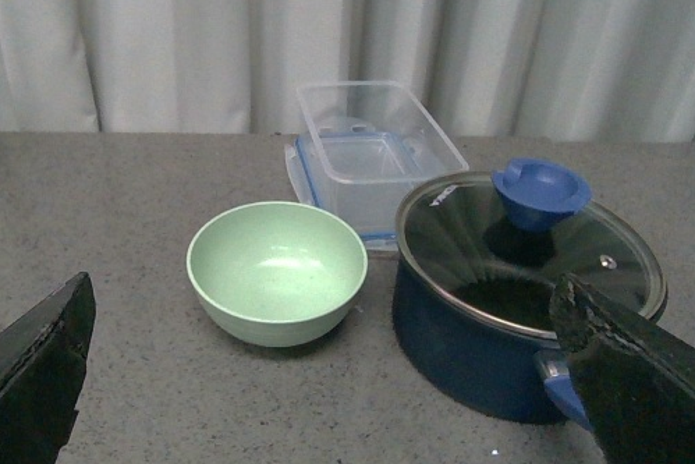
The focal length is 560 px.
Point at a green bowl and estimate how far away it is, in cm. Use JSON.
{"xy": [277, 272], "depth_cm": 47.1}
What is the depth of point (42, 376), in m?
0.08
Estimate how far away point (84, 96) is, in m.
0.69
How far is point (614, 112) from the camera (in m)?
0.71
